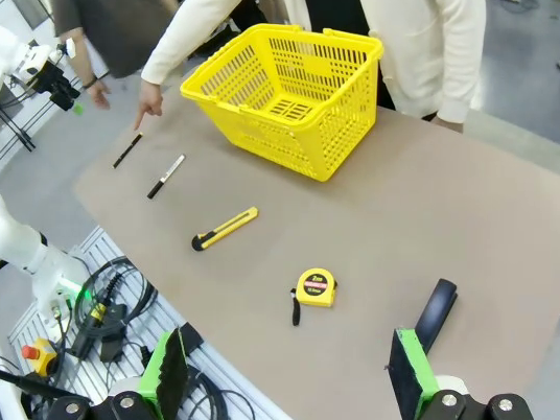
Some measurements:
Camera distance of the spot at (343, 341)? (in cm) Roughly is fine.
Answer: 54cm
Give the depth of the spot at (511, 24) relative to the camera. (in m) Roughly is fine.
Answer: 2.26m
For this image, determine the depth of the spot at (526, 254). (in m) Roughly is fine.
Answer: 0.51m
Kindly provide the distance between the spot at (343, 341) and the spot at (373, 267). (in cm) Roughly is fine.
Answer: 13cm
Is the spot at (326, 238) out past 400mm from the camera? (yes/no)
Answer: Yes
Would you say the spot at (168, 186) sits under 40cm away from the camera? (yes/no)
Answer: No
